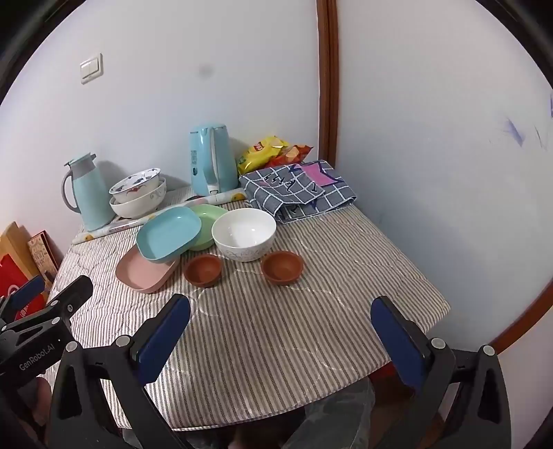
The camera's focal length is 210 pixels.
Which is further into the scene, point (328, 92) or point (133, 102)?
point (328, 92)
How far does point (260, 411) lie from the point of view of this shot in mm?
200 millimetres
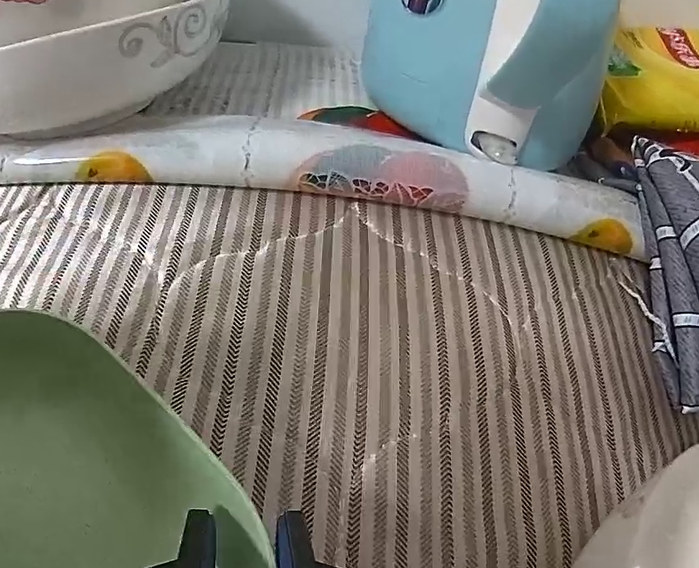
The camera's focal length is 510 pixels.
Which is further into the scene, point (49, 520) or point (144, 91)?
point (144, 91)
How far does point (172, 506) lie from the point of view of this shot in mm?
114 millimetres
